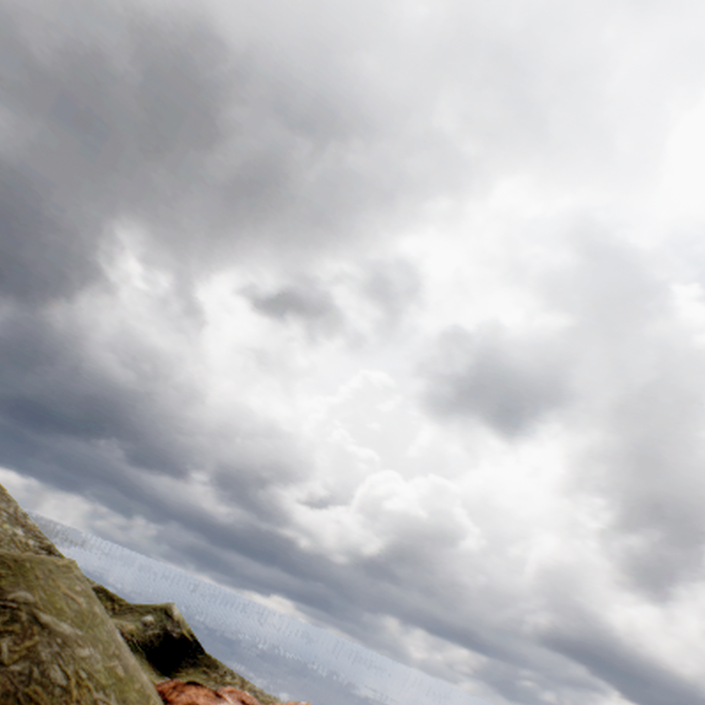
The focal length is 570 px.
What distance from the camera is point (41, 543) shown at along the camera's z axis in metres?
50.0

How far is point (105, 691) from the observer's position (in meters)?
21.8

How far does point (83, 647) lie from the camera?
22.6 m

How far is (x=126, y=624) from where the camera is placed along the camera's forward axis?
39.7 meters

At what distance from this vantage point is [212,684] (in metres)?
39.0

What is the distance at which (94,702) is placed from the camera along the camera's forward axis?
68.0 feet

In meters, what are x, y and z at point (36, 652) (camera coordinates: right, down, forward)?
(-12.97, 12.35, 20.01)

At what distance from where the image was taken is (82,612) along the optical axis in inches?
978

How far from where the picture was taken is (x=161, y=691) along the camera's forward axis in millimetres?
28393

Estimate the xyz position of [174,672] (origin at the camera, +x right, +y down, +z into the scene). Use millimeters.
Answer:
(-13763, 24741, 38936)

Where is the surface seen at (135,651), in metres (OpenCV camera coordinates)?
(-16.29, 22.46, 37.64)

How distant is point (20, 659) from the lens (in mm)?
19315

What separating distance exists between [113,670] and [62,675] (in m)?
3.73

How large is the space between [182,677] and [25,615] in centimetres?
2206

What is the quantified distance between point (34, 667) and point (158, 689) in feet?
37.9
